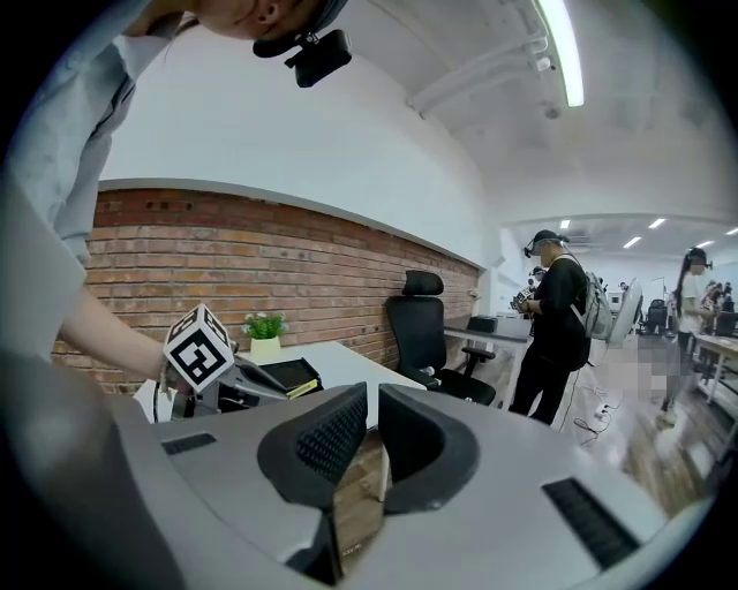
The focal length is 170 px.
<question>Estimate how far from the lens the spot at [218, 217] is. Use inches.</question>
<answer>The spot at [218, 217] sits about 23.0 inches away.</answer>
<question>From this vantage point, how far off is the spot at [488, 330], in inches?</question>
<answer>It's roughly 48.2 inches from the lens.</answer>
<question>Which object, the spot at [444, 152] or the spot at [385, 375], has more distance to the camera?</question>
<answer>The more distant is the spot at [444, 152].</answer>
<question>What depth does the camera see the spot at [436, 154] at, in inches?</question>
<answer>Looks like 57.2 inches.</answer>
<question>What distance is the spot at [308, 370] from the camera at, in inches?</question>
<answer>That's 17.4 inches.</answer>
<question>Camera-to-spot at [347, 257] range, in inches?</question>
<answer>It's about 40.0 inches away.</answer>
